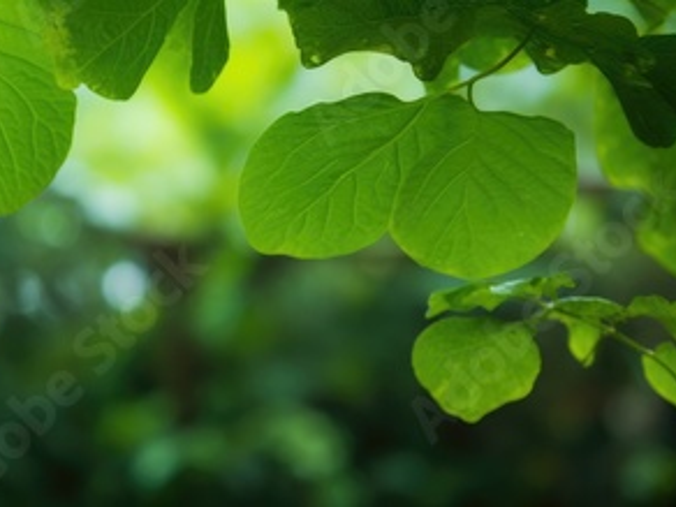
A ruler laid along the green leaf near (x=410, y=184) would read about 17.0 centimeters.
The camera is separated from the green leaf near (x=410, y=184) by 105.0 centimeters.
